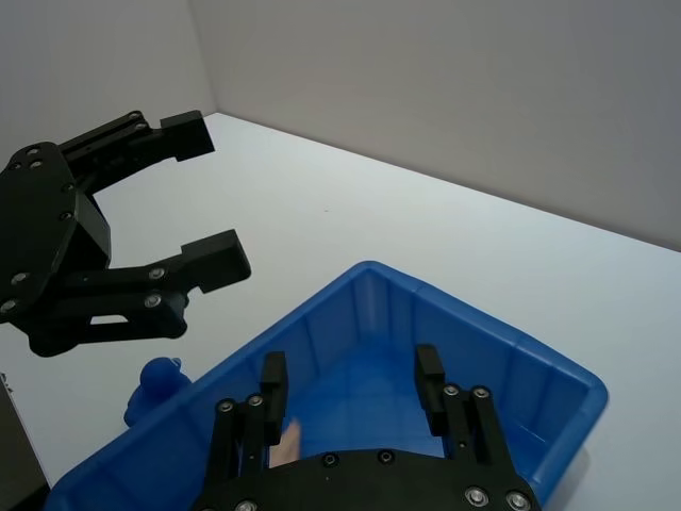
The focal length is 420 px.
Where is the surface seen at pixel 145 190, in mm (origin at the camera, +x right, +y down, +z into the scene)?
(-290, -99, 628)

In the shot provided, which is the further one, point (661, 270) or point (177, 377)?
point (661, 270)

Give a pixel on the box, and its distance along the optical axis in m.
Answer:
(362, 383), 0.318 m

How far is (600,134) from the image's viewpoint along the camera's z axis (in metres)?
0.403

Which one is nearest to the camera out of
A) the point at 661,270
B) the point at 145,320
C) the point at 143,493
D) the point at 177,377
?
the point at 145,320

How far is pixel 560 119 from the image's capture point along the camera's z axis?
422 millimetres

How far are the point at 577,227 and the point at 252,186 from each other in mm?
413

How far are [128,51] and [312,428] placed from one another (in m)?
0.707

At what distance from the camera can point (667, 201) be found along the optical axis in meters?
0.393

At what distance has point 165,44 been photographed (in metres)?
0.737

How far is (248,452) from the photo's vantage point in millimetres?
127

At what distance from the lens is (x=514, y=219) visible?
0.468 meters

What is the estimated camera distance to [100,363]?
370mm

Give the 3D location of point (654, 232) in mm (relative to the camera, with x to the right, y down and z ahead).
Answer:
(316, -23, 414)

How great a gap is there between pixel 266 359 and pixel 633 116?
15.76 inches

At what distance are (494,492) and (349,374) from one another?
230 millimetres

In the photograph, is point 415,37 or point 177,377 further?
point 415,37

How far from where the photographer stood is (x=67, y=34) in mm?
639
